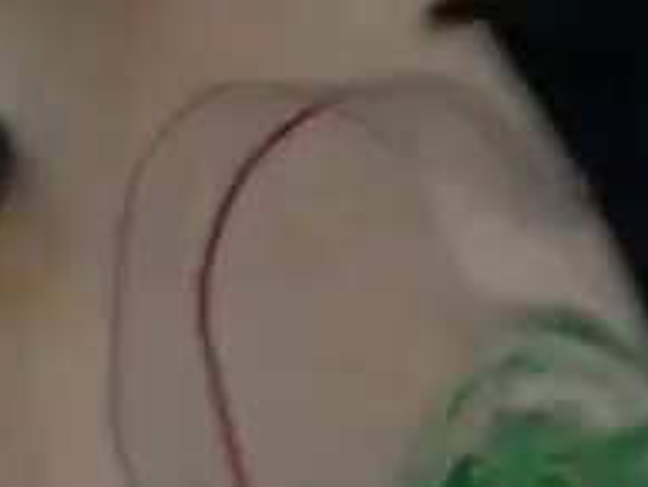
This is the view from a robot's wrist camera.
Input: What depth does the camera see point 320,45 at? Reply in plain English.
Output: Point 320,45 has a depth from the camera of 40.0 centimetres.
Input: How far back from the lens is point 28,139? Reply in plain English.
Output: Point 28,139 is at a depth of 40.9 centimetres.
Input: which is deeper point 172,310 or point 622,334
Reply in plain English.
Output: Between point 622,334 and point 172,310, the one that lies farther from the camera is point 172,310.
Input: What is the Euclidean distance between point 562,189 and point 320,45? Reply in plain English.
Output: Going straight from point 562,189 to point 320,45 covers 11.5 centimetres.
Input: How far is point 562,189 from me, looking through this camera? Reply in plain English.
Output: In camera coordinates, point 562,189 has a depth of 32.7 centimetres.
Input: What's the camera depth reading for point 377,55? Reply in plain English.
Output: Point 377,55 is at a depth of 38.9 centimetres.
